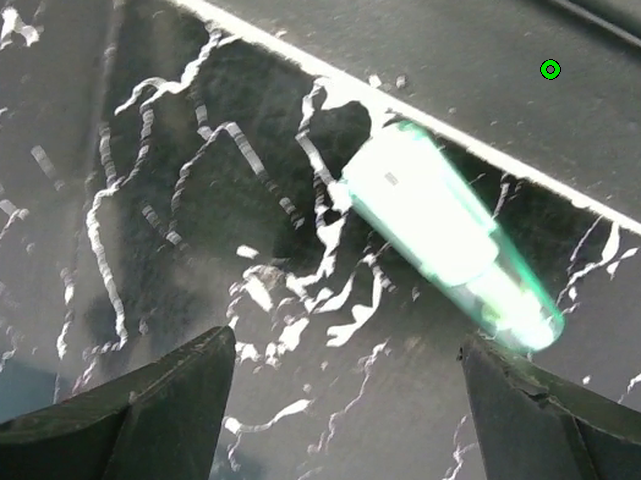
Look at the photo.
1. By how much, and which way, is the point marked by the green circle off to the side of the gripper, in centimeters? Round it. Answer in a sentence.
The left-right offset of the point marked by the green circle with respect to the end effector is 6 cm right.
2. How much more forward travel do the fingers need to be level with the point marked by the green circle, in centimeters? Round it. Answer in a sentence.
The forward distance from the fingertips along the tool axis to the point marked by the green circle is 5 cm.
